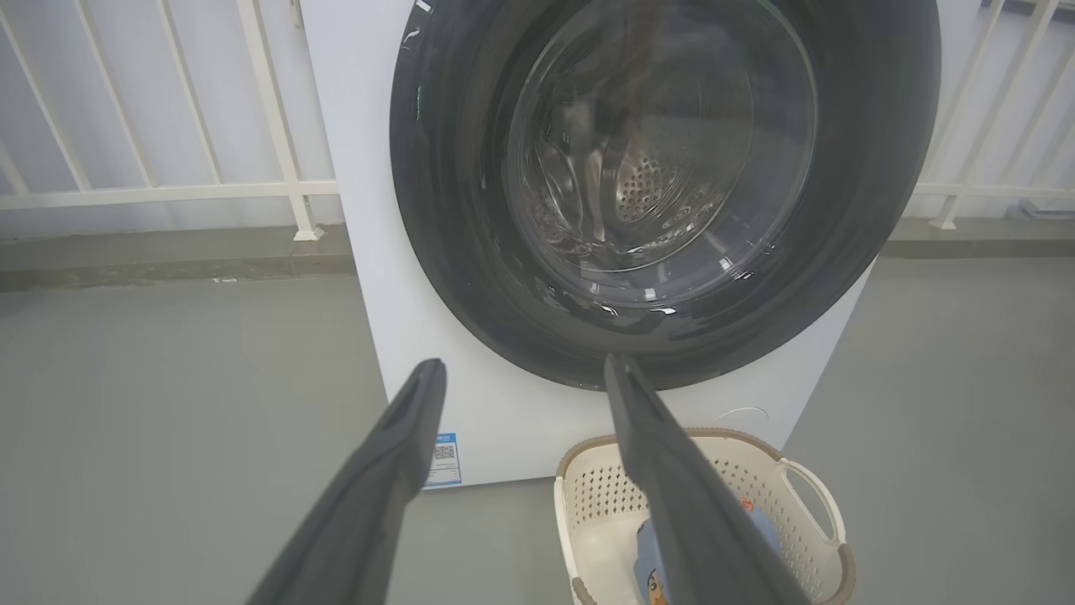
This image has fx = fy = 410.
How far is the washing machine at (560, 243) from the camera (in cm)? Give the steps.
Physical span ≈ 52.1 cm
Edges: (351, 243), (883, 243)
Span in pixels = 883 - 351 = 532 px
Distance from the camera = focal length * physical span / span in pixels = 410 * 52.1 / 532 = 40.2 cm
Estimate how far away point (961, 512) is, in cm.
58.5
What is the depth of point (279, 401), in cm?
75.2
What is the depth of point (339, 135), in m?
0.338
